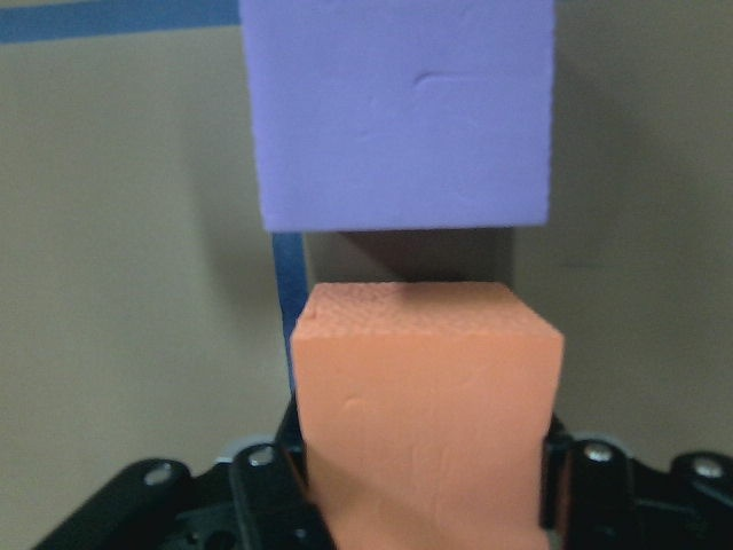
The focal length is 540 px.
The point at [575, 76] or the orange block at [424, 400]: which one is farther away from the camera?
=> The point at [575, 76] is further.
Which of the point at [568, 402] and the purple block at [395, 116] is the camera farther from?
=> It would be the point at [568, 402].
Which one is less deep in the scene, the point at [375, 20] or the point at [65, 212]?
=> The point at [375, 20], it seems.
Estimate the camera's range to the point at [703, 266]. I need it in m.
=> The camera is 0.176 m from the point at [703, 266].
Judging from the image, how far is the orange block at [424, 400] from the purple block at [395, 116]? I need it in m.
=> About 0.061 m apart.
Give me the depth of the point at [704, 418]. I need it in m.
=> 0.189 m.
